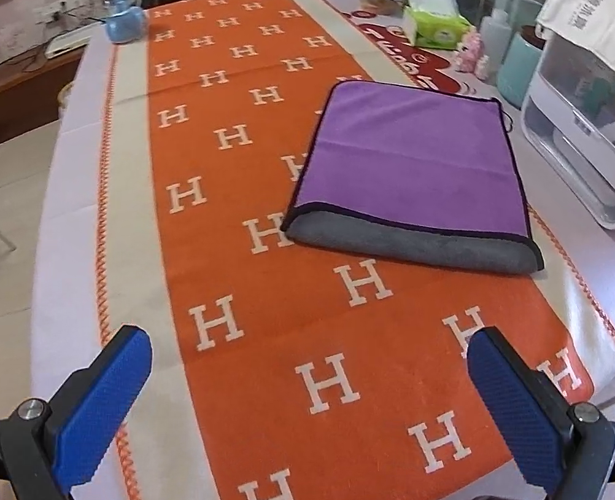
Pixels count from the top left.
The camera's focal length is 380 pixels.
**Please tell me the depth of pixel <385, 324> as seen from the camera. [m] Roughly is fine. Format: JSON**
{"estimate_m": 0.35}

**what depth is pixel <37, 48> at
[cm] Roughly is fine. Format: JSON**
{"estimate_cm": 159}

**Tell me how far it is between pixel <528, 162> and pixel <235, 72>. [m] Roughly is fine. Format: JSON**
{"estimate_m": 0.51}

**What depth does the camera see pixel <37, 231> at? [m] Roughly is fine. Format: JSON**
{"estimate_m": 1.33}

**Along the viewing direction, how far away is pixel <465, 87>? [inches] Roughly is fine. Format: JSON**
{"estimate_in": 23}

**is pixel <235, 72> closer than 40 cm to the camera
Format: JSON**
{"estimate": false}

